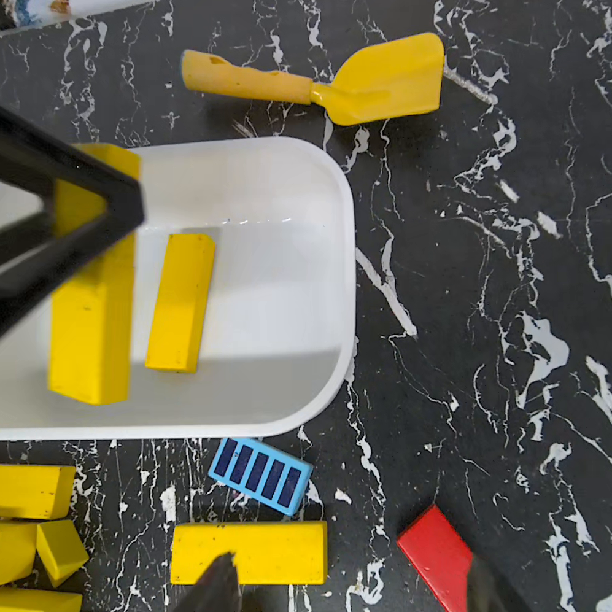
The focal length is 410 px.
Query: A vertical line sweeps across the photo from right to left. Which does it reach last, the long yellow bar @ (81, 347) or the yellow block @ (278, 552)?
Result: the long yellow bar
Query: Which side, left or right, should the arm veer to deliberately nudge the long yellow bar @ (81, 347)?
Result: left
